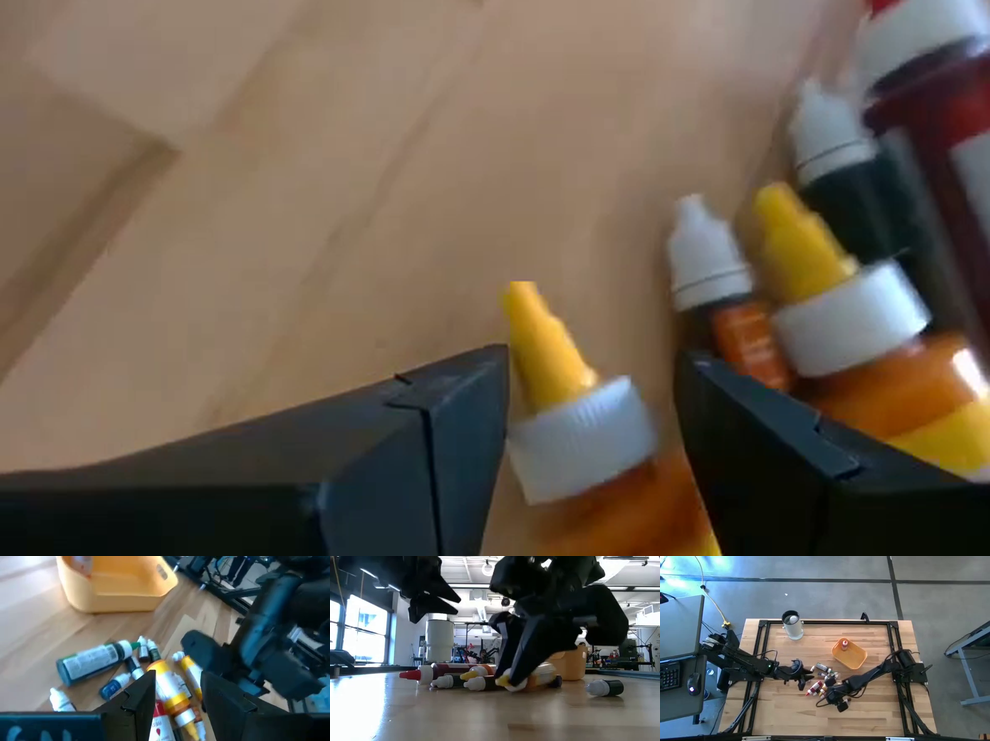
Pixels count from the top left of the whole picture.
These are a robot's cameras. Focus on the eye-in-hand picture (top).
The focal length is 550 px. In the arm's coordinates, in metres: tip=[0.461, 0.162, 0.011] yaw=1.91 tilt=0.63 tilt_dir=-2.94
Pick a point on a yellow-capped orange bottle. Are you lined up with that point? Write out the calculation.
Yellow-capped orange bottle: at (571, 451)
Spot straight below the gripper: (599, 369)
Error right in the image ≈ -0.008 m
Error up in the image ≈ -0.015 m
Image right, in the arm's axes = (cos(yaw), sin(yaw)) = (cos(1.91), sin(1.91)) = (-0.333, 0.943)
Image up, in the arm's axes = (-sin(yaw), cos(yaw)) = (-0.943, -0.333)
Move = error right · image right + error up · image up = -0.008 · (-0.333, 0.943) + (-0.015) · (-0.943, -0.333) = (0.017, -0.003) m
Goal = tip + move = (0.461, 0.162) + (0.017, -0.003) = (0.478, 0.159) m
Distance to move = √(0.017² + (-0.003)²) = 0.017 m
Lined up (within 0.02 m)? 0.017 < 0.02, so yes
